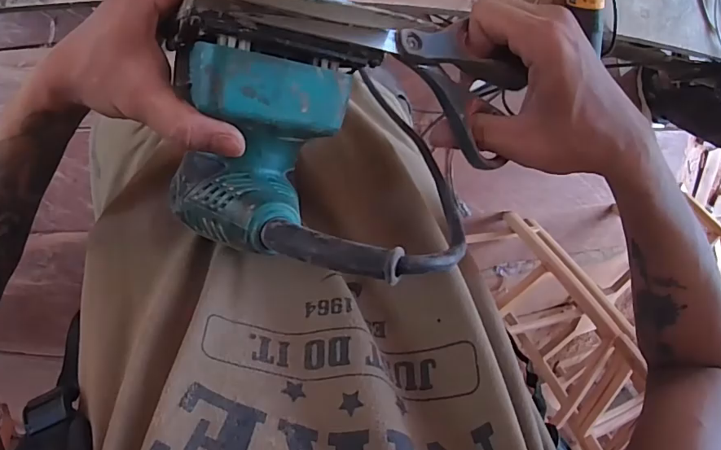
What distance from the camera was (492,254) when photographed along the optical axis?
1.903m

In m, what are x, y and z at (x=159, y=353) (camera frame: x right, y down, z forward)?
(-0.091, 0.063, 0.217)

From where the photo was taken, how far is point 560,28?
0.258 metres

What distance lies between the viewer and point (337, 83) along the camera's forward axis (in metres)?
0.253

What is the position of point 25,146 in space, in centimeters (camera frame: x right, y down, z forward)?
(-19.9, -4.4, 25.0)

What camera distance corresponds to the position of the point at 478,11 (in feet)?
0.906

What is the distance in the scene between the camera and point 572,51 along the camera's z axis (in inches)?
10.22

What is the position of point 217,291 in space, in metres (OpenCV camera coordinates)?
(-0.075, 0.037, 0.260)

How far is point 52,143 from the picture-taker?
0.879ft

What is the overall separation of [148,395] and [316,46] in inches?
7.31

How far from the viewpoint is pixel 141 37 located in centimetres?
22.2

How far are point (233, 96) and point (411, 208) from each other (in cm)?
13.0

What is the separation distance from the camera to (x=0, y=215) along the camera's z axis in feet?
0.859

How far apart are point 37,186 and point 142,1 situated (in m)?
0.156

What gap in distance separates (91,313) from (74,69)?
138mm

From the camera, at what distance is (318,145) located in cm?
34.0

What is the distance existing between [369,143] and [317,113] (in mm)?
88
